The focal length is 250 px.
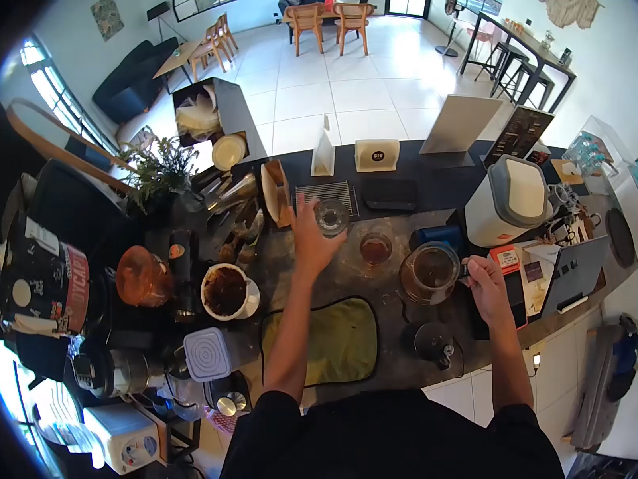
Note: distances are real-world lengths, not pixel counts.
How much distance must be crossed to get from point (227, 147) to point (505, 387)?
80.4 cm

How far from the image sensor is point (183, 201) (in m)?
0.76

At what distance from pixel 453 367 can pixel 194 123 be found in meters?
0.83

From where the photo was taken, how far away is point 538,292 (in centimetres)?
45.2

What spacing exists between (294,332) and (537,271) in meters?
0.65

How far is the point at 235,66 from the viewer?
3173 mm

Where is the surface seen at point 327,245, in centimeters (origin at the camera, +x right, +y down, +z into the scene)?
(1.8, 1.2, 48.6)

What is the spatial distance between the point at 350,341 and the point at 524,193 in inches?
21.19

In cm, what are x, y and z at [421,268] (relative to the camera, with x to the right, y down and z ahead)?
(21.2, 6.1, 47.5)

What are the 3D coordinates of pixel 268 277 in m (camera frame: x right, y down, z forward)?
(-0.146, 0.109, 0.693)

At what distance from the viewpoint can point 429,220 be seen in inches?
26.92

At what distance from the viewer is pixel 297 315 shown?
1.427 ft

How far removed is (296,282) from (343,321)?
0.719 ft

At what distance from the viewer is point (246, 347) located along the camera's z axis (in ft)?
1.96

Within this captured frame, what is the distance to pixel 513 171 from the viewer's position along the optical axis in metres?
0.36

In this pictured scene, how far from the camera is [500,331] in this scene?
0.998 feet

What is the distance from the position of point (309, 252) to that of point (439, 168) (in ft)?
1.96

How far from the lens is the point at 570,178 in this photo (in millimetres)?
600
